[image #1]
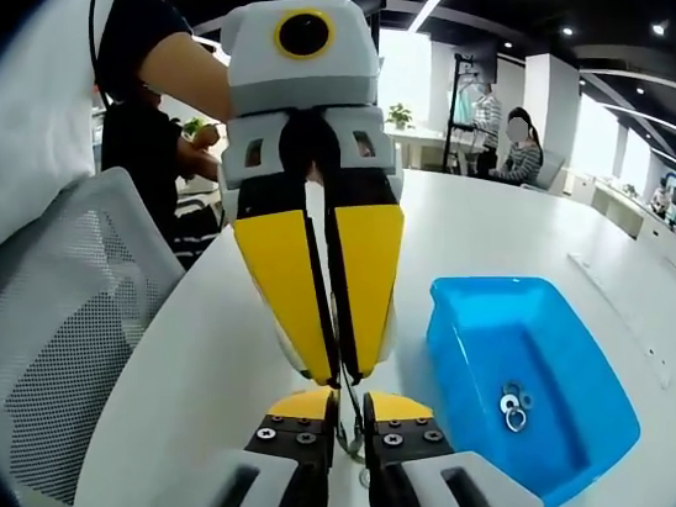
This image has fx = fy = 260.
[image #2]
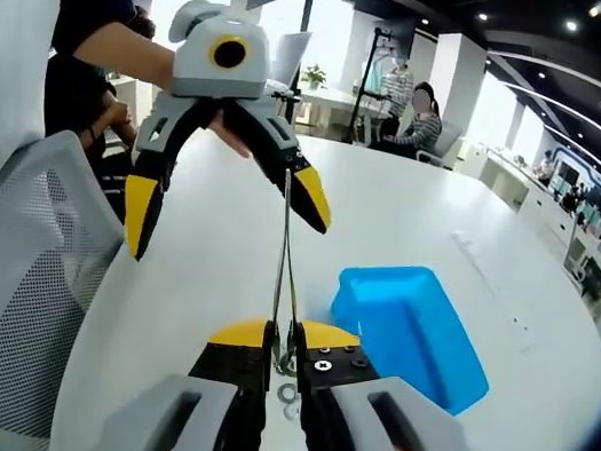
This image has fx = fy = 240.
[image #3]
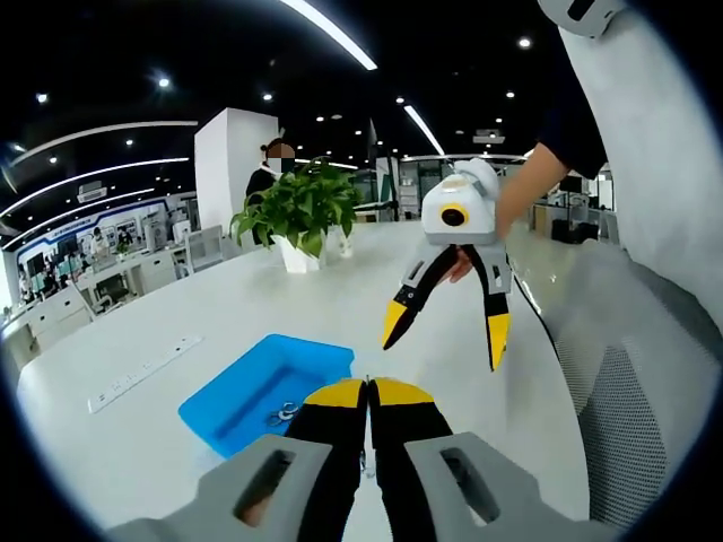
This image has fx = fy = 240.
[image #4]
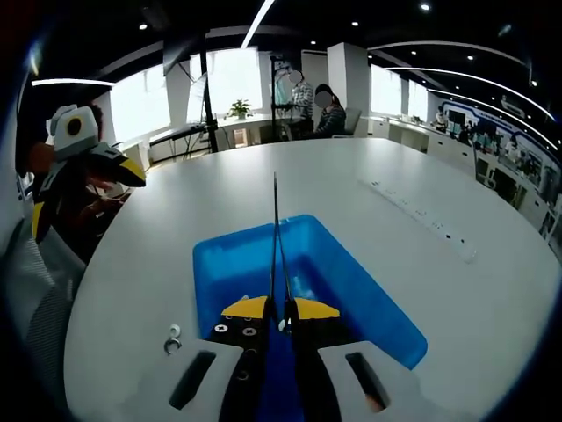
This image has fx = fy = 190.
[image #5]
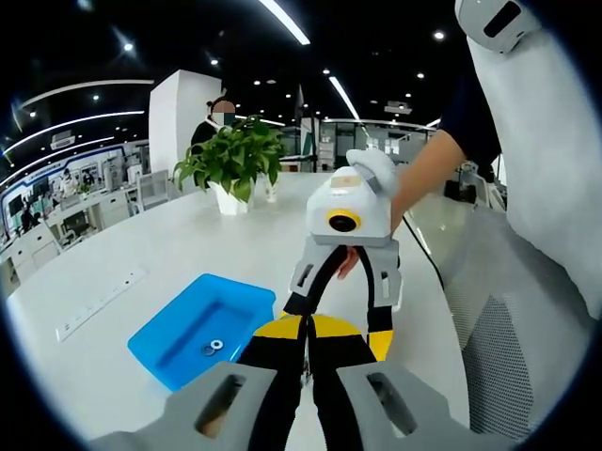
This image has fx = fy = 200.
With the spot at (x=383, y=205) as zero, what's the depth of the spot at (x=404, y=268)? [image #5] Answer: The gap is 7.7 inches.
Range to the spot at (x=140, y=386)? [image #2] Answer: It's 5.2 inches away.
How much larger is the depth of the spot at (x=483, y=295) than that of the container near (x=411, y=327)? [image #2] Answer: 2.4 inches more distance.
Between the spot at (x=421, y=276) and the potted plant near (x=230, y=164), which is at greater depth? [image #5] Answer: The potted plant near (x=230, y=164) is the more distant one.
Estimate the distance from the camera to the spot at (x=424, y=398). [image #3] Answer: It's 3.3 inches away.
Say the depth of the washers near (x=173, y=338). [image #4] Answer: Depth: 4.7 inches.
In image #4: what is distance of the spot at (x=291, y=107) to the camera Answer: Looks like 65.3 inches.
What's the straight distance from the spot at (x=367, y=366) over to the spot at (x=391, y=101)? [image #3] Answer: I'd say 173.0 inches.
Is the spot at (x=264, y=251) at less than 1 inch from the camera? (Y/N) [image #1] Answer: N
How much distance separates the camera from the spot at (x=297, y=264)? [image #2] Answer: About 11.5 inches from the camera.
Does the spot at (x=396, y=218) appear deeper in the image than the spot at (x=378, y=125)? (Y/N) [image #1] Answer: N
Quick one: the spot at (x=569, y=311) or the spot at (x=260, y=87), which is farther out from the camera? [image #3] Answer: It's the spot at (x=260, y=87).
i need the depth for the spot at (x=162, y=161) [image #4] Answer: Approximately 141.4 inches.
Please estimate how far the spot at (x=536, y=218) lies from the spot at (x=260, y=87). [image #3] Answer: About 233.8 inches apart.
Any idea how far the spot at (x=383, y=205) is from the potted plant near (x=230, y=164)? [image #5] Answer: They're about 20.5 inches apart.
